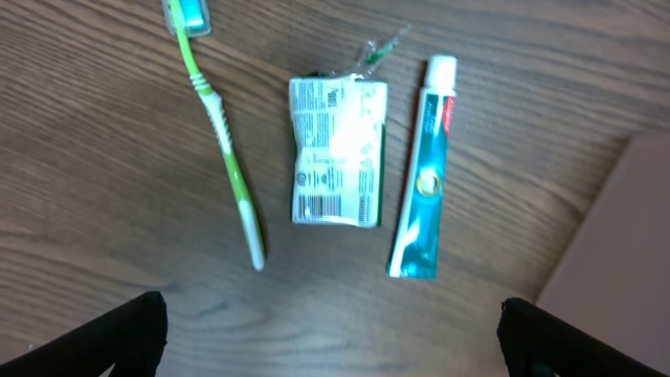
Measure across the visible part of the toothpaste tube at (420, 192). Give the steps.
True span ≈ 14.1 cm
Endpoints: (411, 276), (436, 56)
Span in pixels = √((436 - 411)² + (276 - 56)²) = 221 px
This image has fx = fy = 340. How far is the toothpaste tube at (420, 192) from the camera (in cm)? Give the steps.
Depth = focal length · true span / span in pixels = 340 · 14.1 / 221 = 21.7 cm
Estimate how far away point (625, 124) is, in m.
0.23
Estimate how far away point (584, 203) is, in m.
0.24
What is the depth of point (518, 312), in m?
0.09
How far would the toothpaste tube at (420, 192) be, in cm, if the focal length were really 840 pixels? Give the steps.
Depth = focal length · true span / span in pixels = 840 · 14.1 / 221 = 53.6 cm
